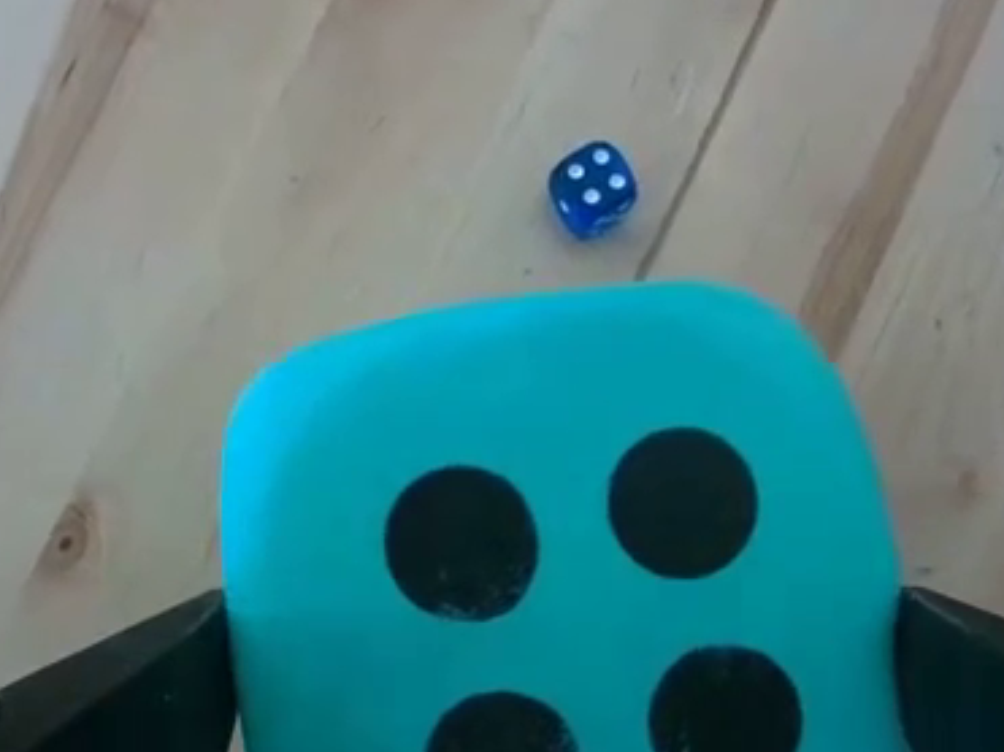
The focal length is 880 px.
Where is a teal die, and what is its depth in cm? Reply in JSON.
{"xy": [564, 553], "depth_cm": 10.5}
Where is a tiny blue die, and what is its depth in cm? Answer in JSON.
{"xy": [594, 185], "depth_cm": 16.5}
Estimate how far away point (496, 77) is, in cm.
17.3
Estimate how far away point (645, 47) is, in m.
0.174
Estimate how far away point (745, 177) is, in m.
0.172
